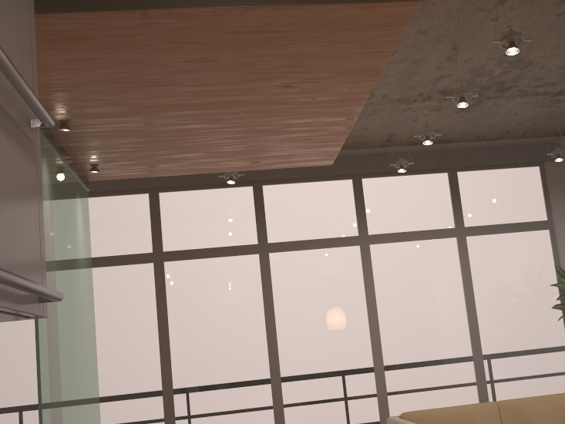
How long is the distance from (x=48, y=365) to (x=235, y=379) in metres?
3.56

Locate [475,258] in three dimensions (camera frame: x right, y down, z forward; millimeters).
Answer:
(1980, 478, 6889)

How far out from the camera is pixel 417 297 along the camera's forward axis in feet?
22.2

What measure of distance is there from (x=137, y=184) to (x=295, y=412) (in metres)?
2.68

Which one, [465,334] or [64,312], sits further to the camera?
[465,334]

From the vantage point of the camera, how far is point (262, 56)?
2.86 metres

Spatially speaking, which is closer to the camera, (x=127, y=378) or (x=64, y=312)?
(x=64, y=312)

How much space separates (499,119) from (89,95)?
4501 millimetres

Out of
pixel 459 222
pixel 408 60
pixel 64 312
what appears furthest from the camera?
pixel 459 222

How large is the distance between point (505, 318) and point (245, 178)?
2.99m

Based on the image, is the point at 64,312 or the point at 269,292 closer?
the point at 64,312

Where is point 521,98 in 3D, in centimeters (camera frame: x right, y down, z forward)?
(211, -100, 596)

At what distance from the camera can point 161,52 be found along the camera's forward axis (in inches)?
108

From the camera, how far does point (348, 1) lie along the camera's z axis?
249 centimetres

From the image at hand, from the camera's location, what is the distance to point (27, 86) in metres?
1.30

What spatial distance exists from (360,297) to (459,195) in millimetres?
1508

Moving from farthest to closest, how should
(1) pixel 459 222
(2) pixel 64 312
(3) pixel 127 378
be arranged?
(1) pixel 459 222 > (3) pixel 127 378 > (2) pixel 64 312

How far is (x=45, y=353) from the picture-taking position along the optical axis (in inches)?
119

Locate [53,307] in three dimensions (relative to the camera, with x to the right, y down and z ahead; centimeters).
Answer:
(-108, 46, 325)

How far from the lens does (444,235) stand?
6.91 m

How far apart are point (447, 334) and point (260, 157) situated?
133 inches

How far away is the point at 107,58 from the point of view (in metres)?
2.75

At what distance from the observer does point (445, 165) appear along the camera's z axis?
7031mm
